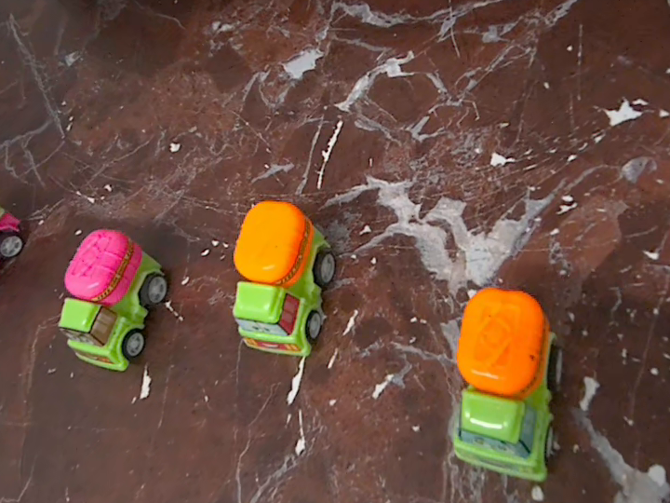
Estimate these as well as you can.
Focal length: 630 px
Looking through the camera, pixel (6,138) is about 15.8 inches away.
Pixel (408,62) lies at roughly 11.2 inches from the camera.
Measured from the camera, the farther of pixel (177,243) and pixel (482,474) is pixel (177,243).
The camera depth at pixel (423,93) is 10.9 inches.
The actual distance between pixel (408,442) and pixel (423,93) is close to 5.4 inches.
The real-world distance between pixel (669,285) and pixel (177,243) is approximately 8.4 inches.
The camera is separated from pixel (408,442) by 9.0 inches.
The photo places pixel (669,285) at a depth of 8.1 inches.
